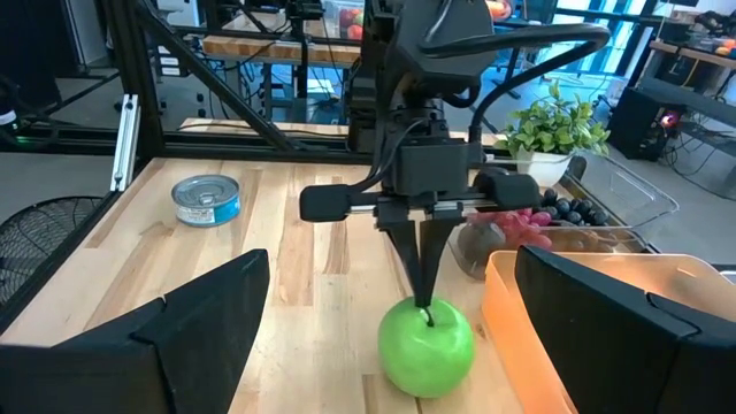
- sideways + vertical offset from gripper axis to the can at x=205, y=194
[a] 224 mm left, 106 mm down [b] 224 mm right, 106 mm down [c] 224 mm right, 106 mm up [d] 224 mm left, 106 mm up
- a
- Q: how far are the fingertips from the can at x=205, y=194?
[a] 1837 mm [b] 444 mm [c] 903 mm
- b
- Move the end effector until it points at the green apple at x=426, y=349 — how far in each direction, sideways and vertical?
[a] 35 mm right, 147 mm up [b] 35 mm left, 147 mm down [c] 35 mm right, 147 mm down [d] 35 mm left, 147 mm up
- c
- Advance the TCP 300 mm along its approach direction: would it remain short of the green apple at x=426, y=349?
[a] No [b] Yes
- a
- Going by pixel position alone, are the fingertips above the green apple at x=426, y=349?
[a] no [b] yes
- b
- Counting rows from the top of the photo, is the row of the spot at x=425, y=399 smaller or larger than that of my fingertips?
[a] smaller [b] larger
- b
